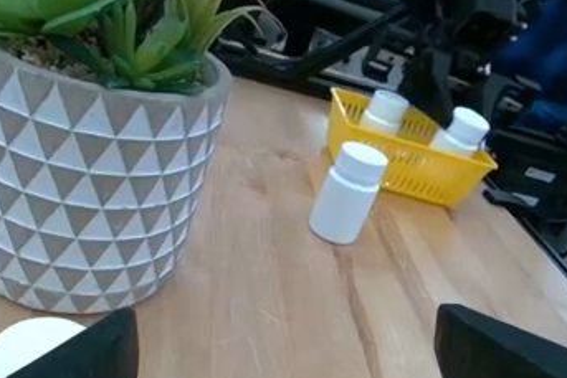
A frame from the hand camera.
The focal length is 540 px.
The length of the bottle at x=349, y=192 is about 3 in.
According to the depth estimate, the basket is 20 in from the camera.
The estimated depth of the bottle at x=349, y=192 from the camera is 15 in.
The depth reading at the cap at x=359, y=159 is 15 in.
